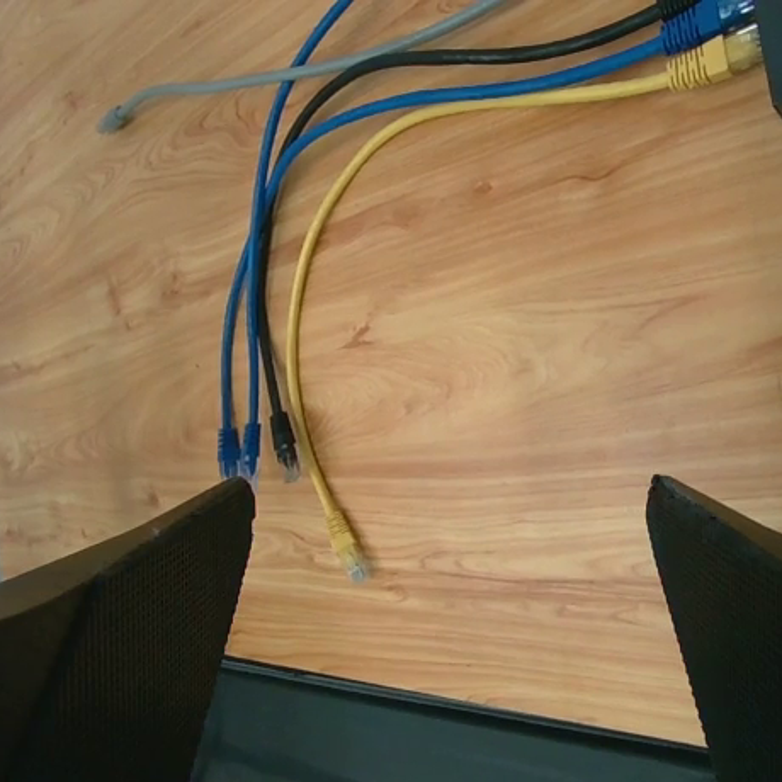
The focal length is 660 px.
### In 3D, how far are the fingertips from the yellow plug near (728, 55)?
19.7 cm.

